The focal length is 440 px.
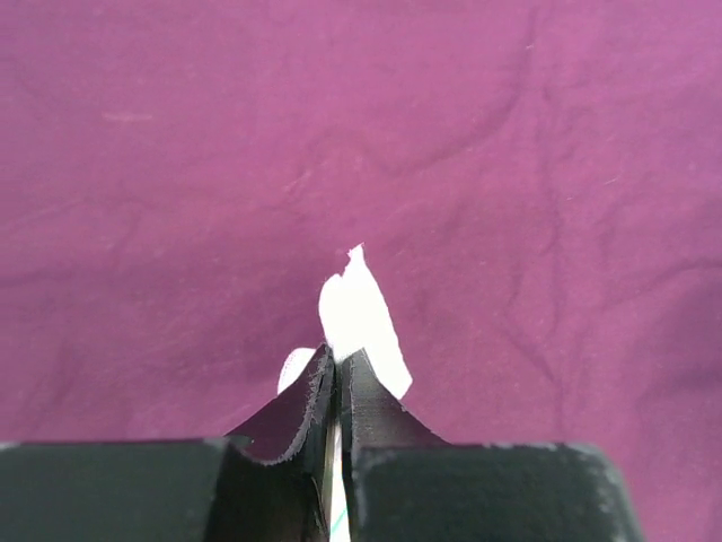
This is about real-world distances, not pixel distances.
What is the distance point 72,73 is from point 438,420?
23.2cm

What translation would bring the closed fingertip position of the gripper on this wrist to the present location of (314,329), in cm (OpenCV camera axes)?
(-1.8, 0.2, 6.2)

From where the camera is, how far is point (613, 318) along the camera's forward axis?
0.239 m

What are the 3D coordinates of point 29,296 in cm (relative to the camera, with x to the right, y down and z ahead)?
(-14.6, 0.9, 18.8)

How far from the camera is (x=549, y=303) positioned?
0.232m

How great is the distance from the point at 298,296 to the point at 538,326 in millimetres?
126

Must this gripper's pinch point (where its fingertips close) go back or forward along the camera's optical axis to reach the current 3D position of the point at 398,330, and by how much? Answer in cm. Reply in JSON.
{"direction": "forward", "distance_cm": 7.0}

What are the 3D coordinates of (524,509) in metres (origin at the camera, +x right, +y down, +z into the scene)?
(0.011, 0.016, 0.030)

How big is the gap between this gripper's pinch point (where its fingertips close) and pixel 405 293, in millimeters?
75

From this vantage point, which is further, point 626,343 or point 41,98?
point 626,343

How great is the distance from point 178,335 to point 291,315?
0.170ft

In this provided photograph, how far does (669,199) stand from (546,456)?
0.263m

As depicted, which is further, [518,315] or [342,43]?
[518,315]

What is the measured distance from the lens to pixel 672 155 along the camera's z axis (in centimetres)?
23.8

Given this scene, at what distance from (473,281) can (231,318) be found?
0.391 ft

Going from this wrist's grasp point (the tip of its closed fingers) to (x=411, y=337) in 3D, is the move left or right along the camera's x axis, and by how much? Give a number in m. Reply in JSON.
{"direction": "right", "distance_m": 0.029}

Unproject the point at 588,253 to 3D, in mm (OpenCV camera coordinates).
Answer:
(117, -11, 233)

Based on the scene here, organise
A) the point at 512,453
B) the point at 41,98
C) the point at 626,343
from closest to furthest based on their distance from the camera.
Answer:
the point at 512,453, the point at 41,98, the point at 626,343

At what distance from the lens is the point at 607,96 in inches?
9.01

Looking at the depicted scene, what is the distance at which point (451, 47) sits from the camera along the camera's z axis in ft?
0.700

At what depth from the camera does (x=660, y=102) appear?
235 millimetres

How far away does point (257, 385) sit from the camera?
0.208m

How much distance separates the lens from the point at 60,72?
18.6 cm

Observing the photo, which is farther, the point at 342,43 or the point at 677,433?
the point at 677,433

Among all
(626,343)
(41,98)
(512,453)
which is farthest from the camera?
(626,343)

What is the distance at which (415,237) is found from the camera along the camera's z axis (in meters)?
0.216

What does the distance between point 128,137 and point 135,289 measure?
6.7cm
